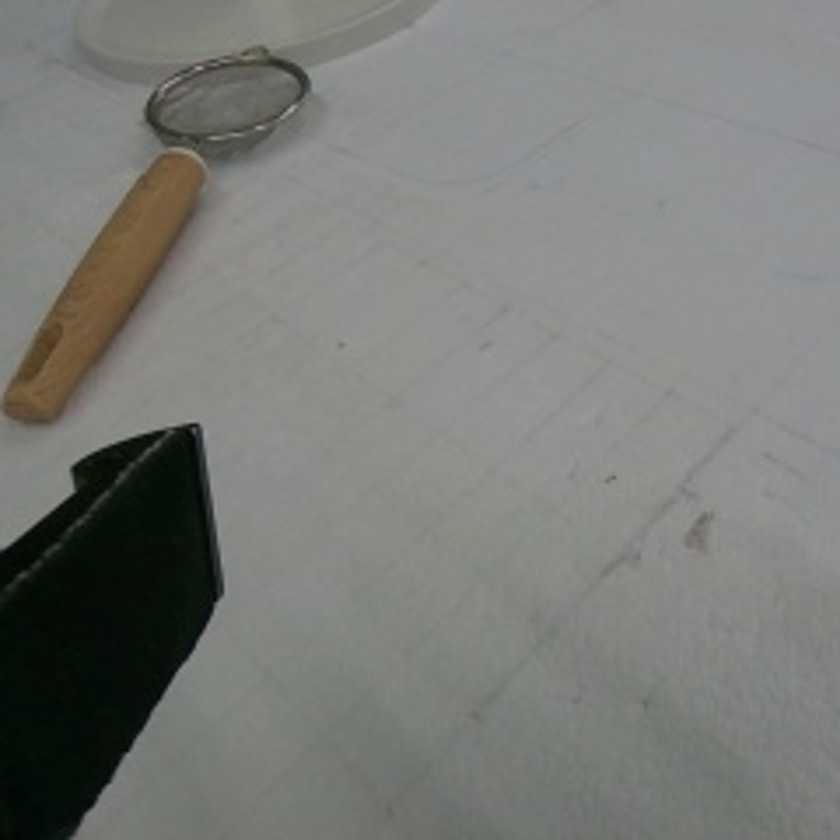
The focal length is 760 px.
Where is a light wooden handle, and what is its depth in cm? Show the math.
Position in the image: (92, 306)
Edges: (79, 269), (132, 303)
Span in the image = sqrt((132 - 79)**2 + (303 - 269)**2) = 63 px
True span ~ 1.9 cm
Distance = focal length * true span / span in the image = 760 * 1.9 / 63 = 22.9 cm
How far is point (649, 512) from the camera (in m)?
0.178
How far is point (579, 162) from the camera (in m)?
0.285
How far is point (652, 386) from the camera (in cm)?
20.5
